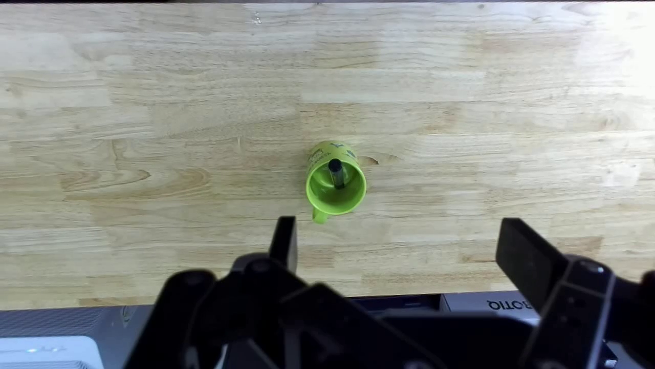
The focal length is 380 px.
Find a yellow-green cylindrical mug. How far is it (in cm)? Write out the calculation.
Location: (335, 201)
Edge pixels: (323, 141), (343, 213)
Size in the image = sqrt((343 - 323)^2 + (213 - 141)^2) = 75 px
True size ≈ 11.6 cm
Distance from the camera = focal length * true size / size in the image = 380 * 11.6 / 75 = 58.8 cm
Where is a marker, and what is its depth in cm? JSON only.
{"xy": [335, 167], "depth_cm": 49.7}
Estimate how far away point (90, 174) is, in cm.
60.1
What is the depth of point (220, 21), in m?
0.52
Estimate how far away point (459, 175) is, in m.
0.64
